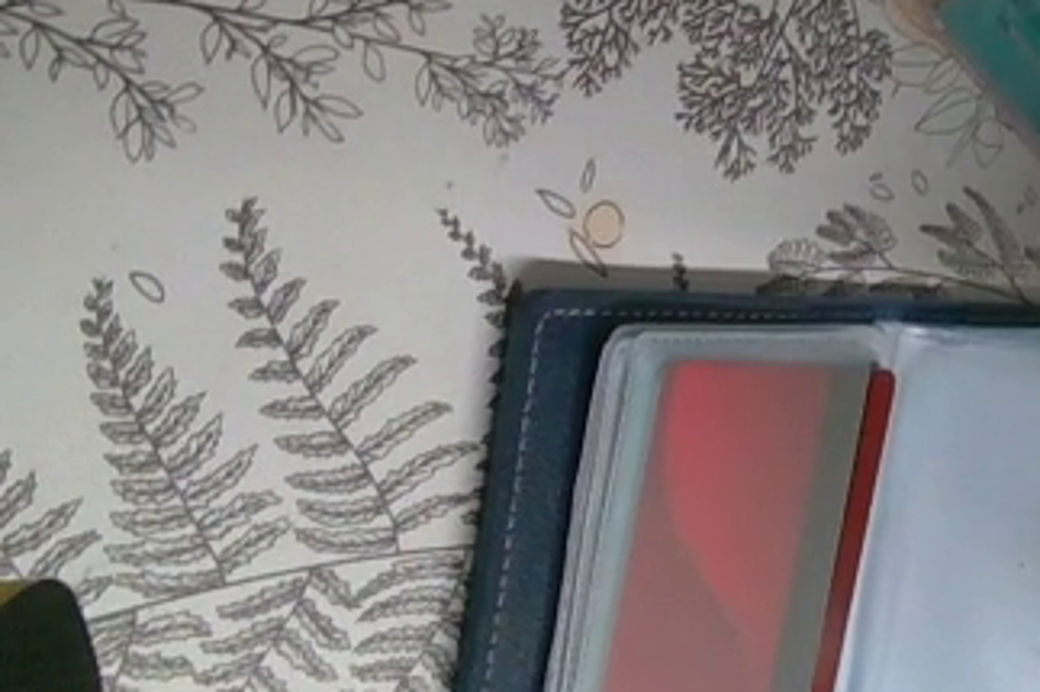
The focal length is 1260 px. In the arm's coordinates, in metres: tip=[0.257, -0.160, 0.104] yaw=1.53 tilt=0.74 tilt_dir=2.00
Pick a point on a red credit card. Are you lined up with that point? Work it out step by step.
Red credit card: pixel (729, 577)
Spot straight below the gripper: (257, 369)
Offset right in the picture ~ 0.072 m
Offset up in the picture ~ -0.046 m
Picture right, in the arm's axes = (cos(yaw), sin(yaw)) = (cos(1.53), sin(1.53)) = (0.041, 0.999)
Picture up, in the arm's axes = (-sin(yaw), cos(yaw)) = (-0.999, 0.041)
Move = offset right * picture right + offset up * picture up = 0.072 * (0.041, 0.999) + (-0.046) * (-0.999, 0.041) = (0.049, 0.070) m
Goal = tip + move = (0.257, -0.160) + (0.049, 0.070) = (0.306, -0.090) m
Length of the move = sqrt(0.049**2 + 0.070**2) = 0.085 m
Lined up (within 0.02 m)? 0.085 >= 0.02, so no
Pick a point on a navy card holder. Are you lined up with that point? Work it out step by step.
Navy card holder: pixel (478, 642)
Spot straight below the gripper: (257, 369)
Offset right in the picture ~ 0.029 m
Offset up in the picture ~ -0.046 m
Picture right, in the arm's axes = (cos(yaw), sin(yaw)) = (cos(1.53), sin(1.53)) = (0.041, 0.999)
Picture up, in the arm's axes = (-sin(yaw), cos(yaw)) = (-0.999, 0.041)
Move = offset right * picture right + offset up * picture up = 0.029 * (0.041, 0.999) + (-0.046) * (-0.999, 0.041) = (0.047, 0.027) m
Goal = tip + move = (0.257, -0.160) + (0.047, 0.027) = (0.304, -0.133) m
Length of the move = sqrt(0.047**2 + 0.027**2) = 0.054 m
Lined up (within 0.02 m)? 0.054 >= 0.02, so no
